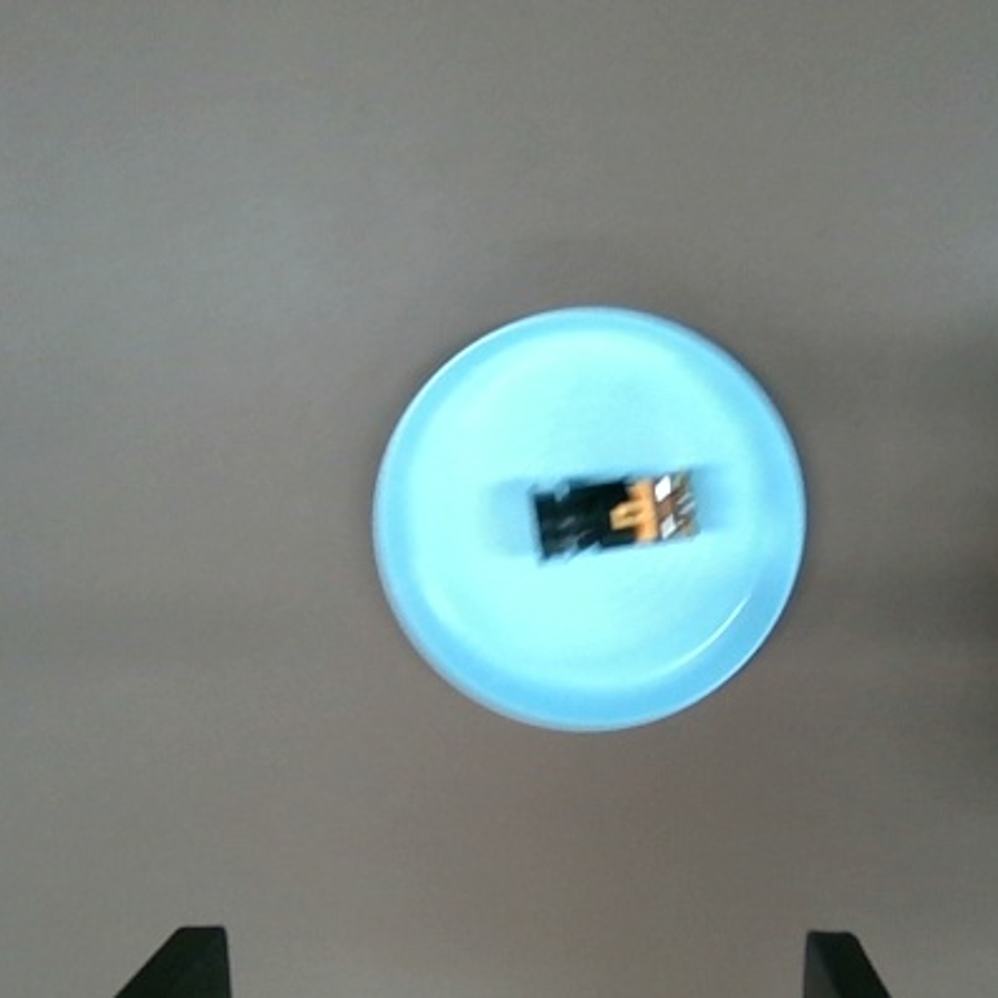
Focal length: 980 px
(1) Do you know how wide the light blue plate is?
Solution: 0.188 metres.
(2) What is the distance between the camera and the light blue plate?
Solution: 0.459 metres.
